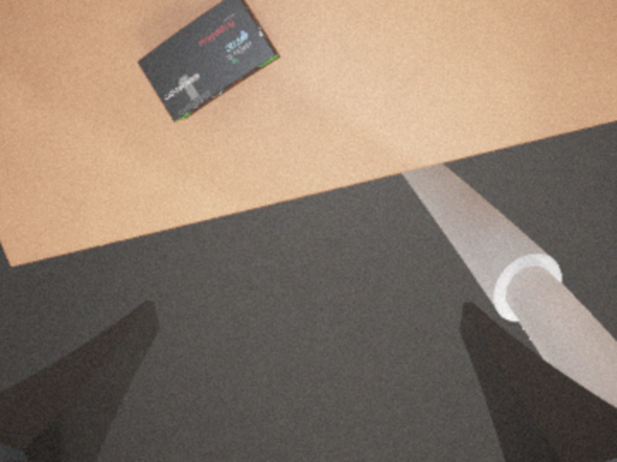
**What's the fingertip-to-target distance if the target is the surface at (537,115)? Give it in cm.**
The gap is 39.6 centimetres.

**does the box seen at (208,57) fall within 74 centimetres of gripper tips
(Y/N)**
Y

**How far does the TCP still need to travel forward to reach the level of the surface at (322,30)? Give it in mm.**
That'd be 317 millimetres.

